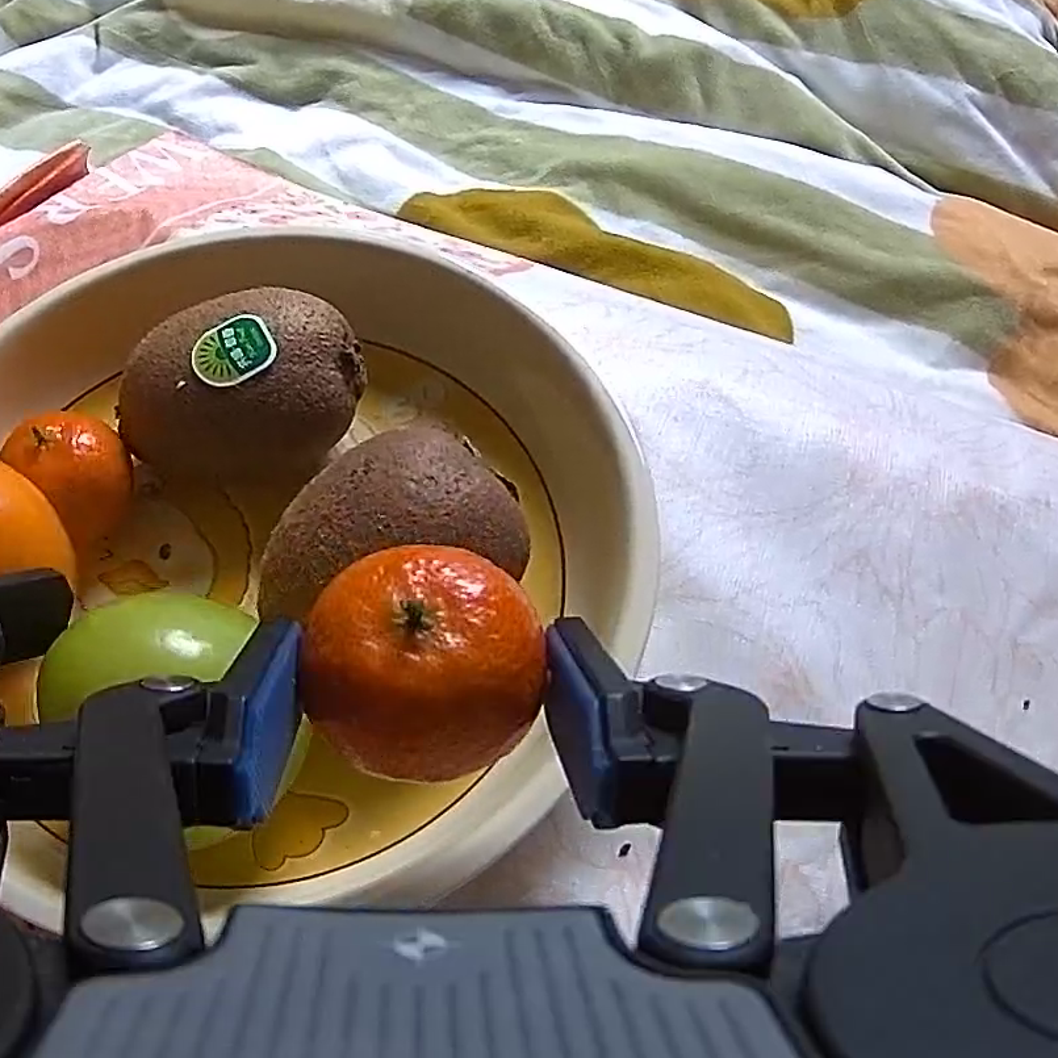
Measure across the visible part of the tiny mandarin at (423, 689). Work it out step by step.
Actual size ~ 3.3 cm
Edges: (423, 546), (423, 781)
Size in the image = 781 - 546 = 235 px
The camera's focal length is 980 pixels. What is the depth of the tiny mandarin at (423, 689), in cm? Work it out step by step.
Distance = focal length * actual size / size in the image = 980 * 3.3 / 235 = 13.8 cm
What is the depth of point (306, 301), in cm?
25.0
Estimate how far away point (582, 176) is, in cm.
62.0
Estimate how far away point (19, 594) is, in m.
0.168
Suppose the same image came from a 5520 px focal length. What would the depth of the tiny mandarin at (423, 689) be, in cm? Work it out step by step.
Distance = focal length * actual size / size in the image = 5520 * 3.3 / 235 = 77.5 cm
